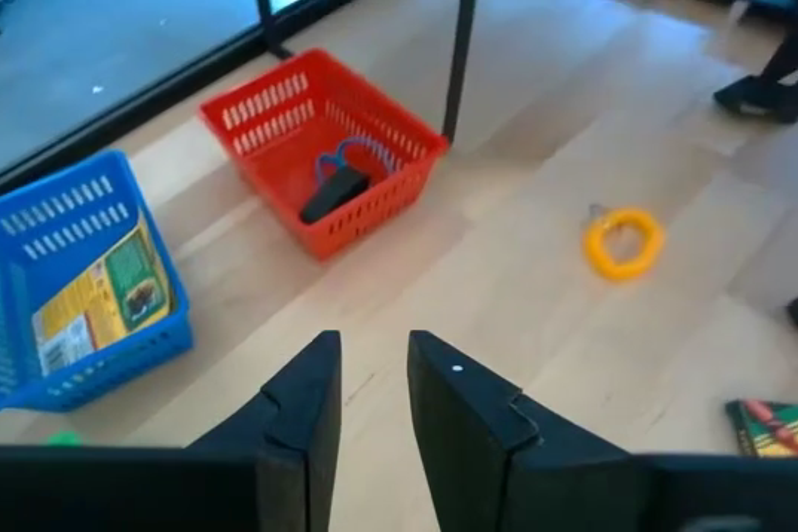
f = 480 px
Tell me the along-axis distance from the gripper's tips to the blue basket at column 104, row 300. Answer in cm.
about 17.0 cm

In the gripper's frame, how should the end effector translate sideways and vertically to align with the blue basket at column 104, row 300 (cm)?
left 14.7 cm; down 6.2 cm

